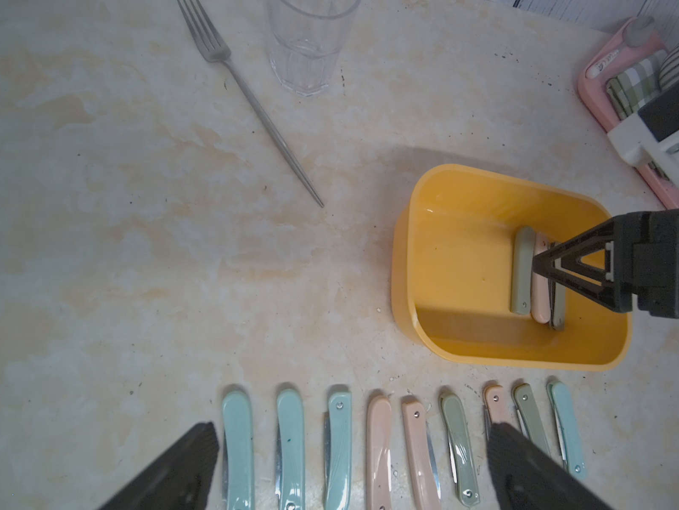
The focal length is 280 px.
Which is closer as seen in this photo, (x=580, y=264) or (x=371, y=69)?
(x=580, y=264)

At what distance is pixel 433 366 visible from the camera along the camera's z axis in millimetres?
288

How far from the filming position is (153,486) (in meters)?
0.064

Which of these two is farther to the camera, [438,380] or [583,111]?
[583,111]

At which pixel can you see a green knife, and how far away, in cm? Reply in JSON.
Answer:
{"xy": [522, 269], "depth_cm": 32.0}

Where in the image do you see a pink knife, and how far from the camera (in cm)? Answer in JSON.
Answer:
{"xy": [540, 304], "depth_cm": 31.6}

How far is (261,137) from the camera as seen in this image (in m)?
0.290

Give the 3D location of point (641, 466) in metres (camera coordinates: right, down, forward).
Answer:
(0.358, 0.234, 0.329)

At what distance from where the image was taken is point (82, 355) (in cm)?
22.1

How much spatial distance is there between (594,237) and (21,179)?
0.460 meters

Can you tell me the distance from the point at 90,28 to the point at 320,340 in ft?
1.137

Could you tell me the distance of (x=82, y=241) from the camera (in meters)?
0.236

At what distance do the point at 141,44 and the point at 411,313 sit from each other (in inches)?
13.52

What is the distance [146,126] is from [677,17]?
0.810 metres

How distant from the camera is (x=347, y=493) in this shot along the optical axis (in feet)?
0.788

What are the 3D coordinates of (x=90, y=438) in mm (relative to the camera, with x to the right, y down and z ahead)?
(-189, 131, 212)

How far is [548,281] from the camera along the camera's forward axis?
1.067 feet

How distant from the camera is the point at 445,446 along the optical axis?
0.275 m

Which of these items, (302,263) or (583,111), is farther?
(583,111)
